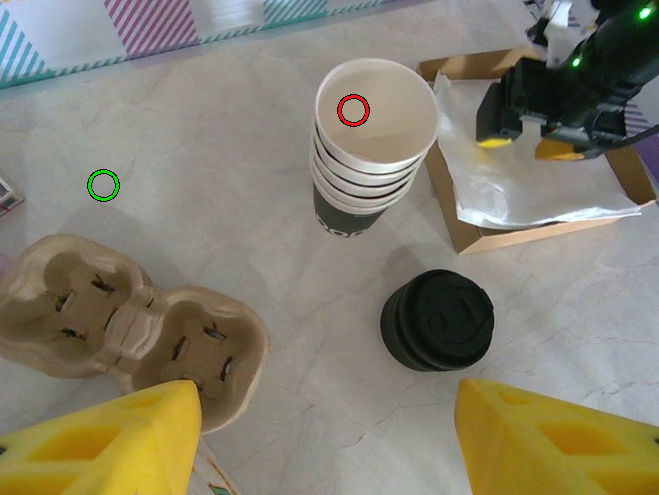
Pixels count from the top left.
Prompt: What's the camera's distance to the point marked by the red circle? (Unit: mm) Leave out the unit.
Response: 281

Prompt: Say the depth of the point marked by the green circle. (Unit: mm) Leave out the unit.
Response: 424

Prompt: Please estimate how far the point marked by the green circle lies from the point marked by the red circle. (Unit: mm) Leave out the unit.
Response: 293

